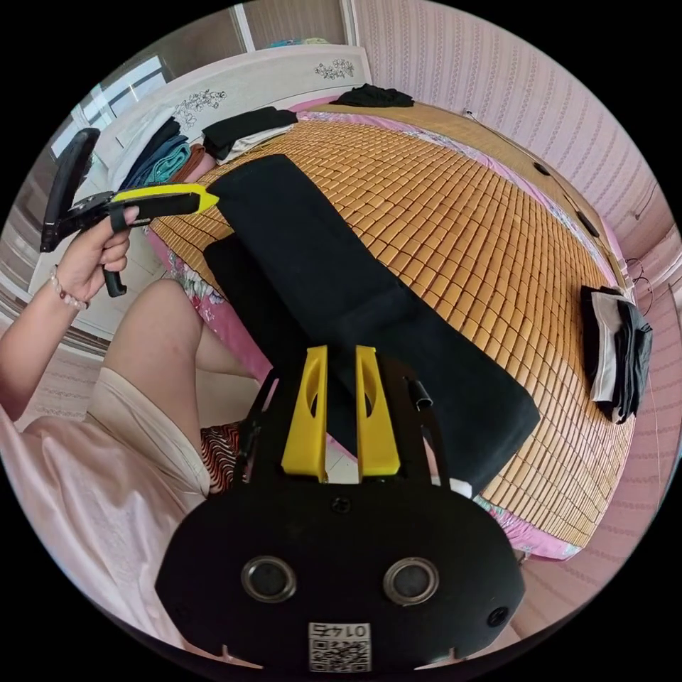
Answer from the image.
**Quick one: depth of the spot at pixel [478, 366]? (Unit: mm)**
239 mm

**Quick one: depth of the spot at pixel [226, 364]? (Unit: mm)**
515 mm

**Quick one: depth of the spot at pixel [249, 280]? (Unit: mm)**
275 mm

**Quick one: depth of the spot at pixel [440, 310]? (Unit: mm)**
271 mm

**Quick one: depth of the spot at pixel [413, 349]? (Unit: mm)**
246 mm

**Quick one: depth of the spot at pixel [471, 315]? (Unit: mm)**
265 mm

